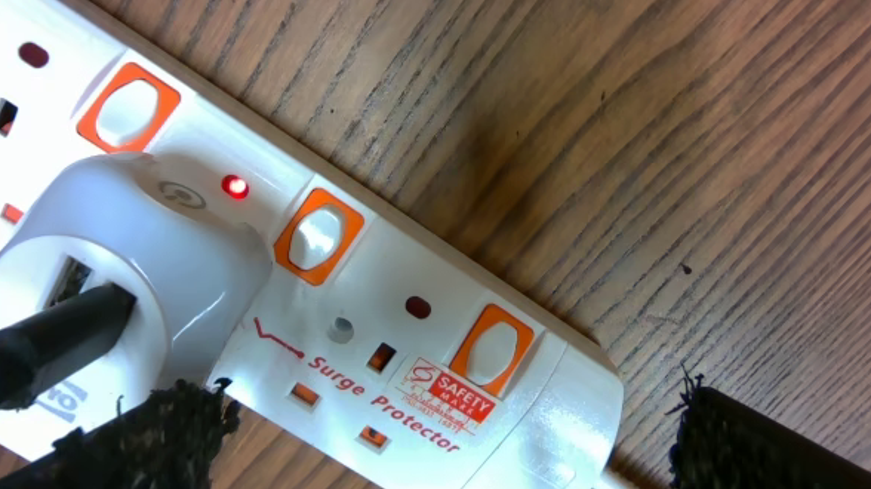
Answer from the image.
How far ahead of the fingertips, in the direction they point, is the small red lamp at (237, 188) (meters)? 0.041
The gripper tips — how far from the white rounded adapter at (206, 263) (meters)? 0.057
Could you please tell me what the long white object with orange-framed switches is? It is a surge-protected power strip.
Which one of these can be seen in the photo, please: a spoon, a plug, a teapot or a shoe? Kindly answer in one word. Plug
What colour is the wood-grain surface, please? Brown with darker streaks
